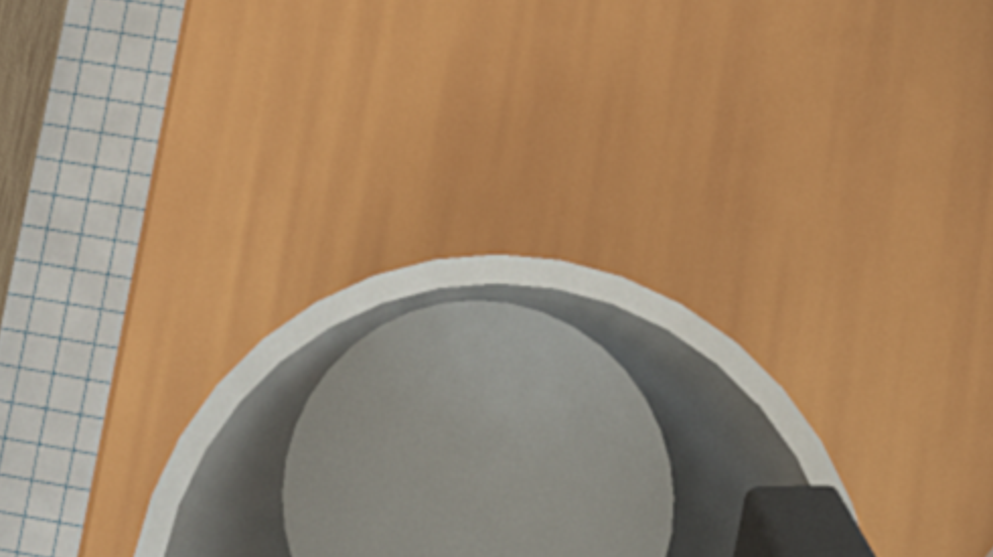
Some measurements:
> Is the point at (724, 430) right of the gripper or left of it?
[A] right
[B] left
A
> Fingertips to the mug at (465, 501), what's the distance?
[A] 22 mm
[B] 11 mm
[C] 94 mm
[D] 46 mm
C
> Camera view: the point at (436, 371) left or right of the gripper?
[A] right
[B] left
A
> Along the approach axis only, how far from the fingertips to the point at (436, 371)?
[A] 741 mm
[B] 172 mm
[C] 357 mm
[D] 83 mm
D
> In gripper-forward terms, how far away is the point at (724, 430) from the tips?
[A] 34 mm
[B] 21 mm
A
